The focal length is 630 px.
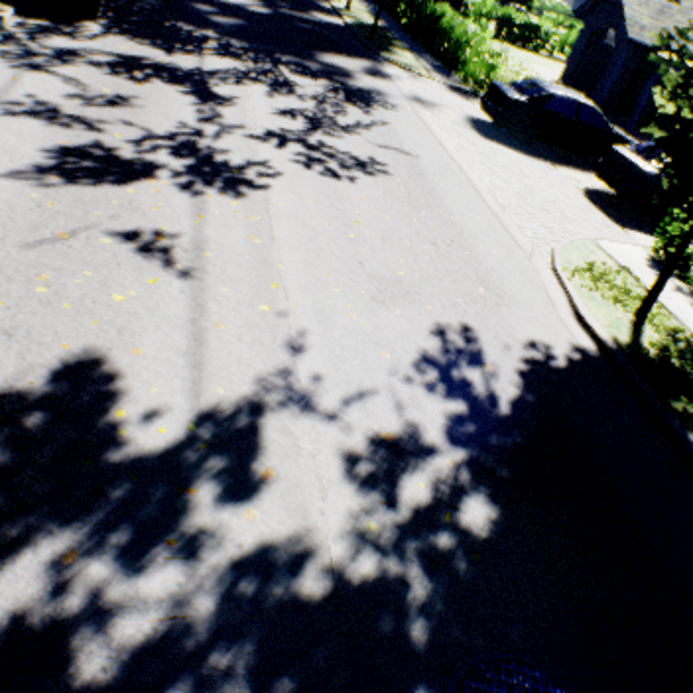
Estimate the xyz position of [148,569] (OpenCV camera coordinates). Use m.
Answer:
(-1.20, 1.35, 4.44)

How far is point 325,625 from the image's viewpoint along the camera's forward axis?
4.46m

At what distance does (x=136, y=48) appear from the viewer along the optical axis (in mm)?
12776

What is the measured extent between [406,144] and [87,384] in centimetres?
944

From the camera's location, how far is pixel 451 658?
4.50 m

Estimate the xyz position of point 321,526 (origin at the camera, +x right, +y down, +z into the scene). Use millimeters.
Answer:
(-148, 1294, 5024)

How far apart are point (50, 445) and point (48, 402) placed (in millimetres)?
433

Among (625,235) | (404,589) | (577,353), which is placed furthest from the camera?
(625,235)

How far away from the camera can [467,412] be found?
655cm

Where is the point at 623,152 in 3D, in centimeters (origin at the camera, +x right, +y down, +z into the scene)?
(664, -462, 1392)

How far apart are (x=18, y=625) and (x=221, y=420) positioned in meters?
1.94

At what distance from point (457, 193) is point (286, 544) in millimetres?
8318

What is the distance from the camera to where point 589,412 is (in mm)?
7176

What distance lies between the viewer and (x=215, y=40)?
15140 mm

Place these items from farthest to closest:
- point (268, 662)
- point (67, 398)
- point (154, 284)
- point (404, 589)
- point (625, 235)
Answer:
point (625, 235)
point (154, 284)
point (67, 398)
point (404, 589)
point (268, 662)

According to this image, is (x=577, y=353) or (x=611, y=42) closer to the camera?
(x=577, y=353)

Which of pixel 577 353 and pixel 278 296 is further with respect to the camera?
pixel 577 353

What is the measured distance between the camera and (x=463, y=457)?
6.01 m

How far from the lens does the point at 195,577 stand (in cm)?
448

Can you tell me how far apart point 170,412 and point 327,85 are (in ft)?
38.6

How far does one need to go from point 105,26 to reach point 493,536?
13208mm

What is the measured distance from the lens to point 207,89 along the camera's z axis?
12.0 m

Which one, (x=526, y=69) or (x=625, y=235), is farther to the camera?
(x=526, y=69)
